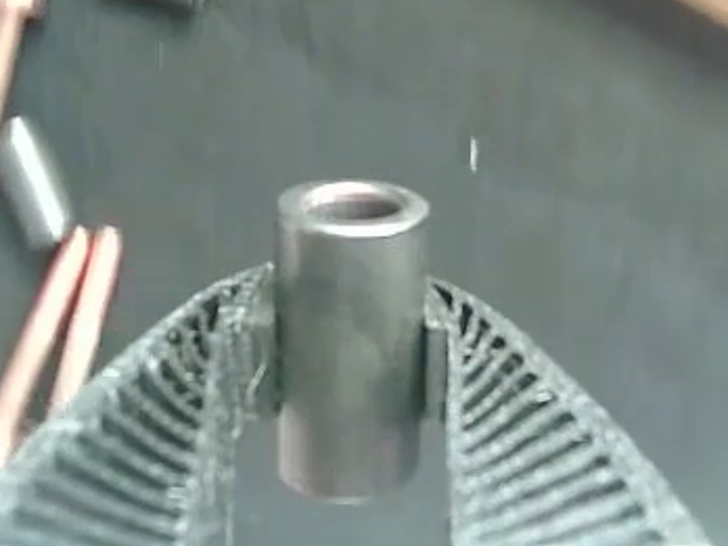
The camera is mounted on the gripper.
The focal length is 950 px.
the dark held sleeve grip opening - 2 centimeters
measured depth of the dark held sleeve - 12 centimeters
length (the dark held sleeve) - 4 centimeters
